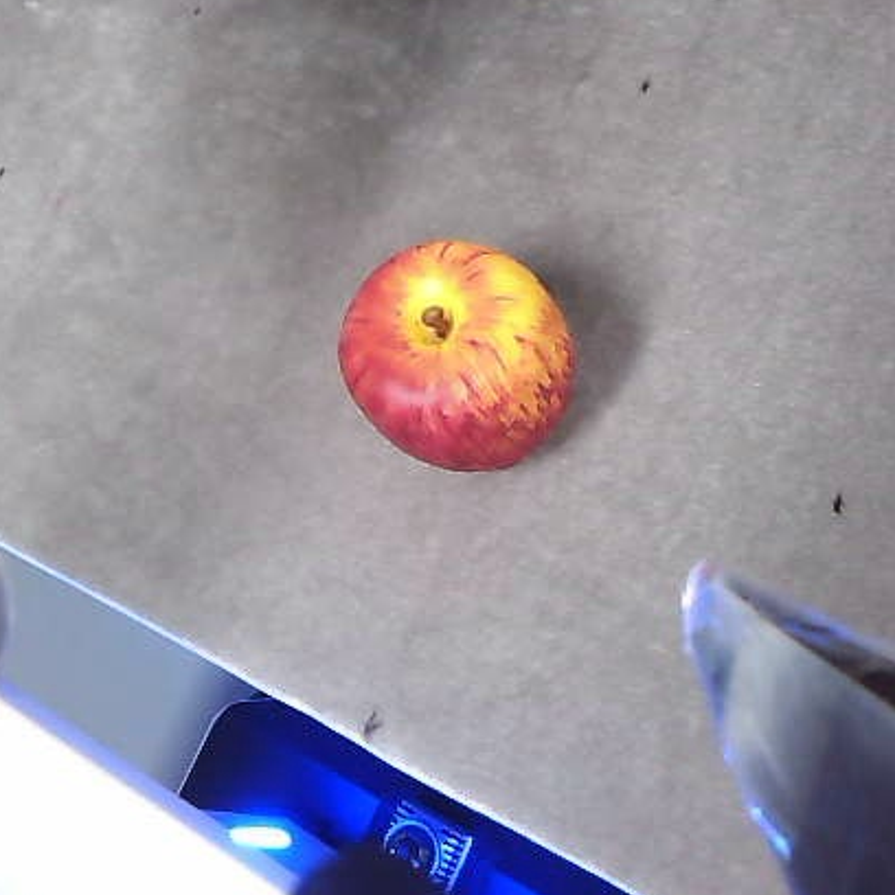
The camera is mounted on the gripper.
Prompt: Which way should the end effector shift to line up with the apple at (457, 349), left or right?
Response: Confirmed: right.

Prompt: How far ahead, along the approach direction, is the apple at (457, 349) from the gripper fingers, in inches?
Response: Approximately 6.4 inches.

